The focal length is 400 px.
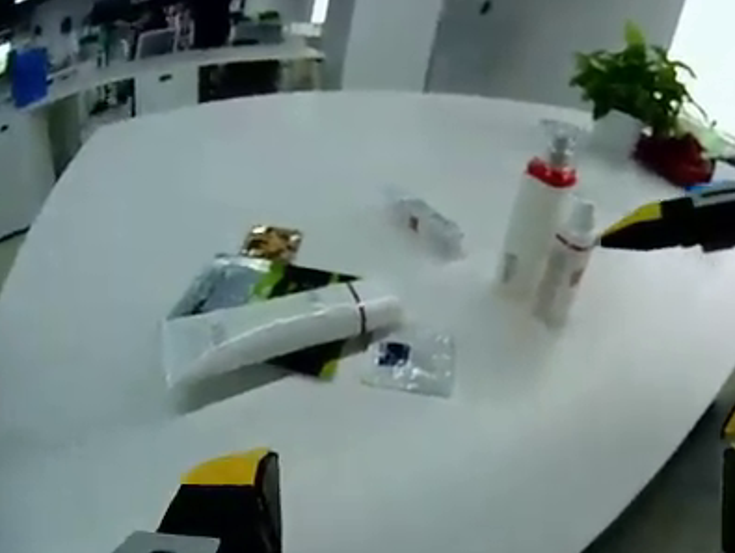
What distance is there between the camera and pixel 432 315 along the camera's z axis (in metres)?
0.331

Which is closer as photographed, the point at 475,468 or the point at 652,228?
the point at 652,228

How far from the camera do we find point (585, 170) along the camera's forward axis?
0.721m

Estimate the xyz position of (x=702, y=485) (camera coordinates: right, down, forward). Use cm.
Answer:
(22.8, 15.7, 17.7)

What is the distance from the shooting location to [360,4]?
2230mm

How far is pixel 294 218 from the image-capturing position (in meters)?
0.454

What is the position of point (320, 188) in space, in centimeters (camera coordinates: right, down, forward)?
(-6.6, -11.6, 52.3)

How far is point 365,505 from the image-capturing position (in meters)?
0.198

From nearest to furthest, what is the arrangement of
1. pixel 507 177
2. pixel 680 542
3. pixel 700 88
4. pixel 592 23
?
1. pixel 680 542
2. pixel 507 177
3. pixel 700 88
4. pixel 592 23

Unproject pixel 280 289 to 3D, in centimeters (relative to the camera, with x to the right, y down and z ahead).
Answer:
(-7.9, 1.1, 34.6)

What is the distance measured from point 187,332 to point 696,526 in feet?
1.252

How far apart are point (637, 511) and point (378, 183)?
492mm

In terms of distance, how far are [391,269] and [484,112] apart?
2.894 feet

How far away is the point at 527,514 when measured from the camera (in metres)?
0.187

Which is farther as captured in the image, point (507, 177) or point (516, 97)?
point (516, 97)

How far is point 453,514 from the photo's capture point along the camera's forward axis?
0.630ft

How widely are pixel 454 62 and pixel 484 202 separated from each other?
10.355 ft

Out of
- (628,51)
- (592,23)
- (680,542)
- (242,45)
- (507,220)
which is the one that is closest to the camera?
(680,542)

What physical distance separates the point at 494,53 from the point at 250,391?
325.1 centimetres

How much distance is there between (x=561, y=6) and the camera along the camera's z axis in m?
2.086

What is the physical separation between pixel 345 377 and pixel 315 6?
5.326m

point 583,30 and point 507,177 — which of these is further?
point 583,30

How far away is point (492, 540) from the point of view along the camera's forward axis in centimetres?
17.6
